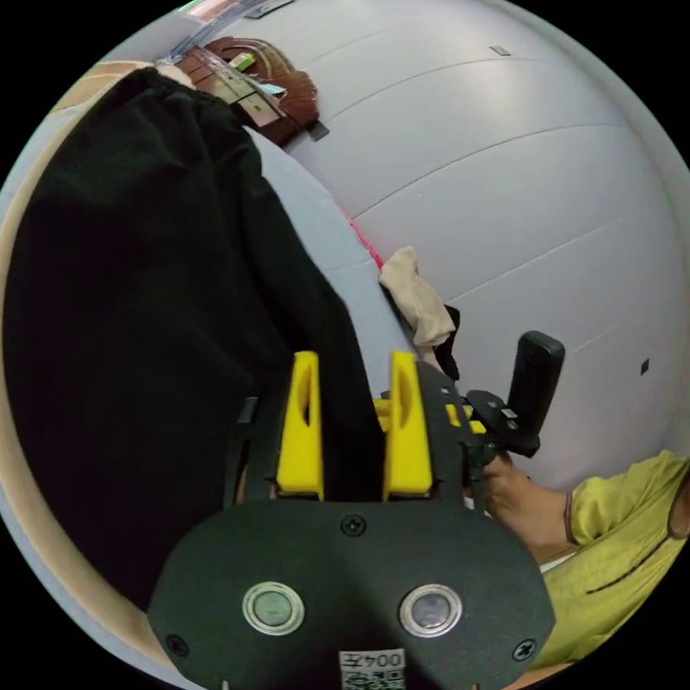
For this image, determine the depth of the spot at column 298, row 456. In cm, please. I'd say 6.8 cm.
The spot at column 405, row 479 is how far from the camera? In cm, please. About 5.9 cm.
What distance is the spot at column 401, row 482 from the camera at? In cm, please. Estimated at 5.9 cm.
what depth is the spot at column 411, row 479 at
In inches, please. That's 2.3 in.
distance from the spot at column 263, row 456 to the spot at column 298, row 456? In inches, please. They're about 0.5 in apart.
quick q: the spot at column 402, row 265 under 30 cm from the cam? No
